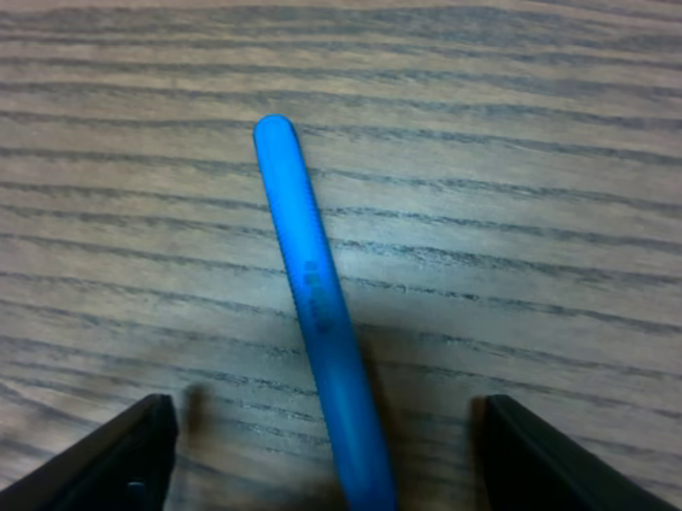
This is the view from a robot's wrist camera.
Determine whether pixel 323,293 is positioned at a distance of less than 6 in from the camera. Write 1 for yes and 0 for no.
1
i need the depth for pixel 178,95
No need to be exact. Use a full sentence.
Pixel 178,95 sits 12 cm from the camera.
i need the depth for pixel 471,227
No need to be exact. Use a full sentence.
The camera sees pixel 471,227 at a depth of 11 cm.
